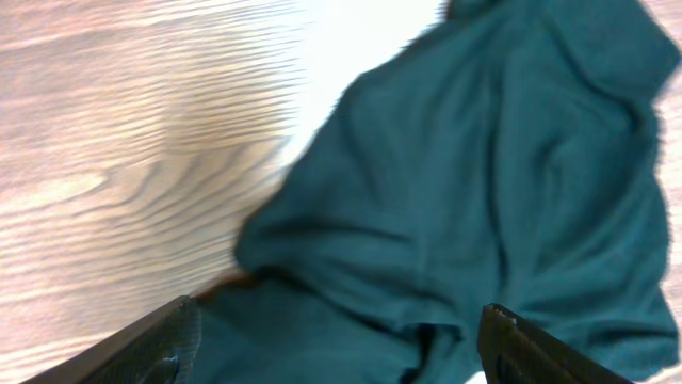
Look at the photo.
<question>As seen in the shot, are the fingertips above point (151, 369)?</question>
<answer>yes</answer>
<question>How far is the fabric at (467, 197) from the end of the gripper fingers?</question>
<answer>195mm</answer>
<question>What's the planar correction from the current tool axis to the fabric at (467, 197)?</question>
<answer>right 95mm / down 47mm</answer>
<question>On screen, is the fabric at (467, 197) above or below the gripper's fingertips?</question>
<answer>above</answer>
